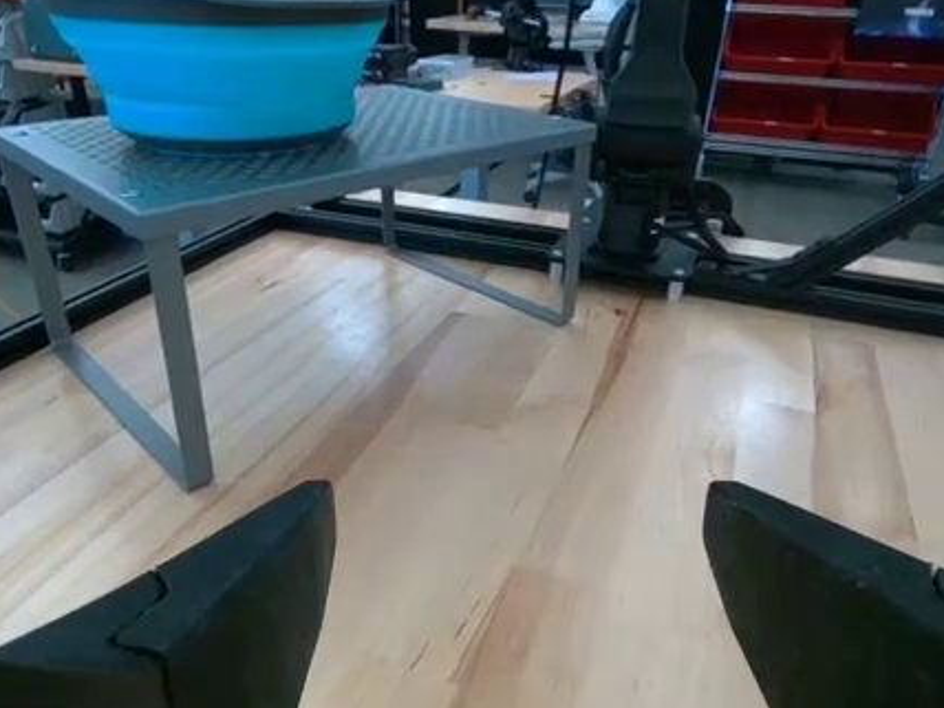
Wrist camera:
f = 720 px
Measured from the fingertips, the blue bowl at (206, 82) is 325 millimetres away.
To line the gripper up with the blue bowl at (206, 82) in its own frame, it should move 136 millimetres to the left and 81 millimetres up.
